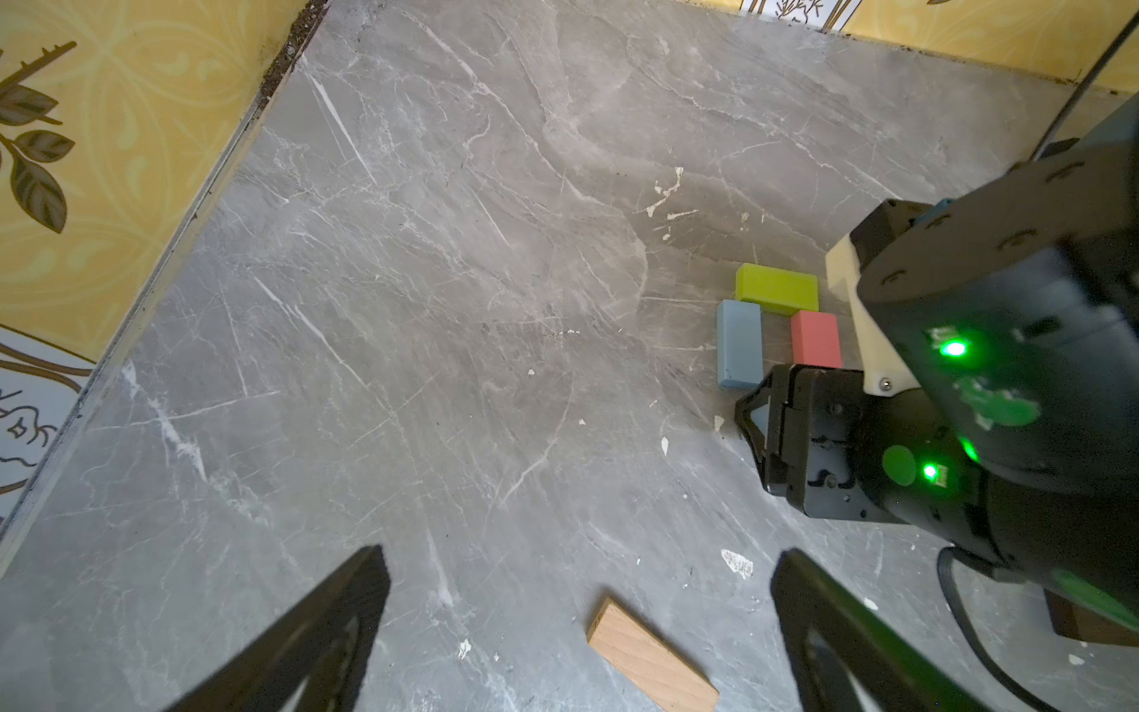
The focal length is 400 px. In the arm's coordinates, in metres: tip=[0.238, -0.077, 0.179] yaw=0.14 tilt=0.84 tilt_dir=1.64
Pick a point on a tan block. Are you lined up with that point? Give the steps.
Tan block: at (650, 659)
Spot straight below the gripper: (549, 533)
Error right in the picture ≈ 0.058 m
Error up in the picture ≈ -0.062 m
Picture right, in the arm's axes = (cos(yaw), sin(yaw)) = (cos(0.14), sin(0.14)) = (0.990, 0.140)
Picture up, in the arm's axes = (-sin(yaw), cos(yaw)) = (-0.140, 0.990)
Move = error right × picture right + error up × picture up = 0.058 × (0.990, 0.140) + (-0.062) × (-0.140, 0.990) = (0.066, -0.053) m
Target = tip + move = (0.238, -0.077) + (0.066, -0.053) = (0.304, -0.130) m
Length of the move = √(0.066² + (-0.053)²) = 0.085 m
Lined up (within 0.02 m)? 0.085 ≥ 0.02, so no
